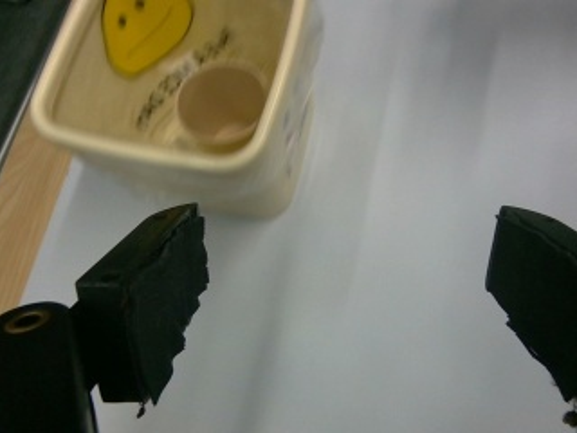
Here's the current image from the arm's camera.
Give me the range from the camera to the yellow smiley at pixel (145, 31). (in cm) 32.8 cm
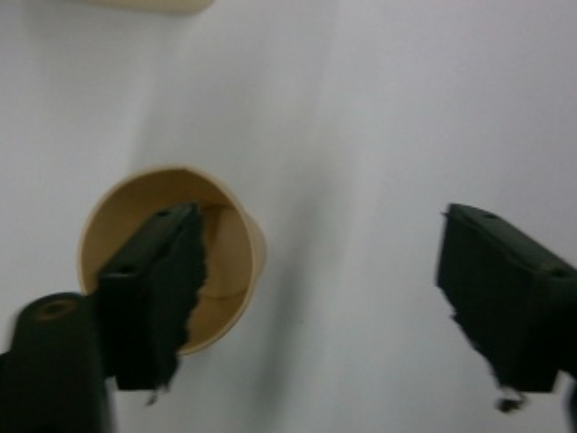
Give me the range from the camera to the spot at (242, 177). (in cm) 23.2 cm
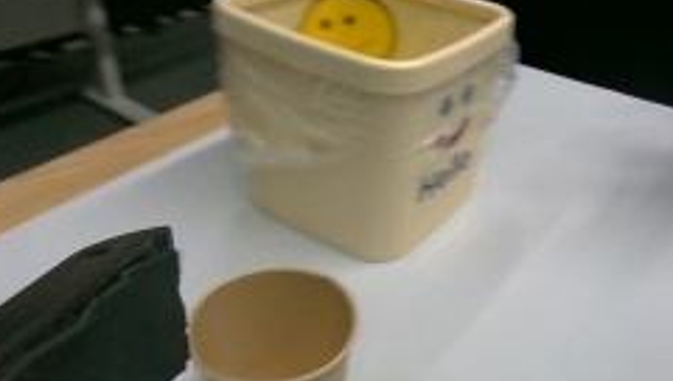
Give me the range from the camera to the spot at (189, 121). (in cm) 65.1 cm
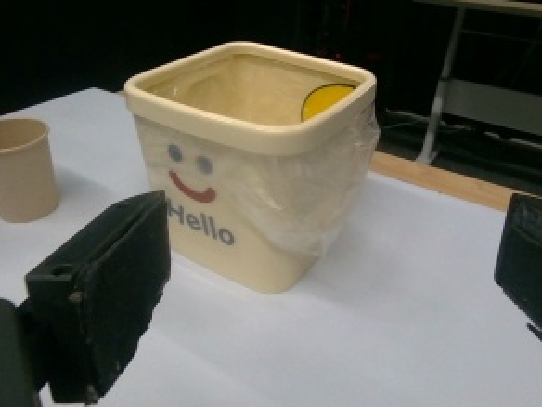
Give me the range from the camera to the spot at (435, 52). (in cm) 179.8 cm
